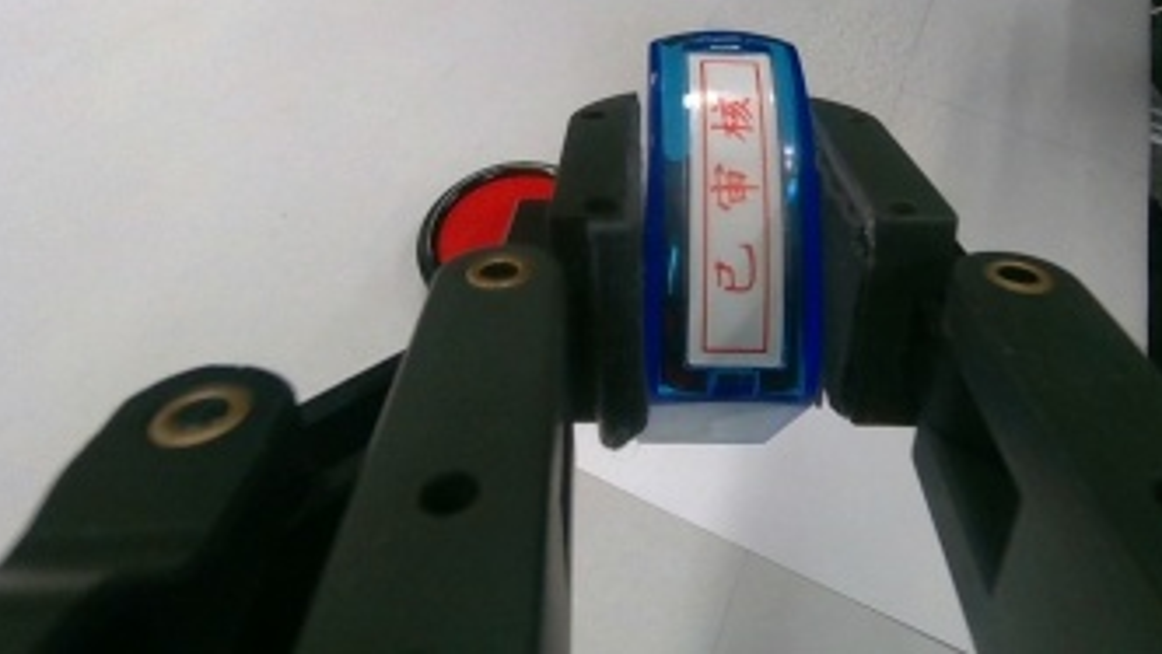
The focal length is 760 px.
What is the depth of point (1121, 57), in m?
0.362
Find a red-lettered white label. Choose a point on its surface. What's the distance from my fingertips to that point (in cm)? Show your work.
Where the fingertips would meet: pixel (698, 201), depth ≈ 10.8 cm
Red-lettered white label: pixel (733, 337), depth ≈ 9.8 cm
Forward = object depth − fingertip depth = 9.8 − 10.8 = -1.0 cm
Right of the fingertips ≈ 0.4 cm
Down from the fingertips ≈ 1.8 cm
Straight-line distance = √(forward² + right² + down²) = √((-1.0)² + 0.4² + 1.8²) = 2.1 cm
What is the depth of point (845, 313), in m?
0.092
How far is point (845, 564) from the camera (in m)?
0.213
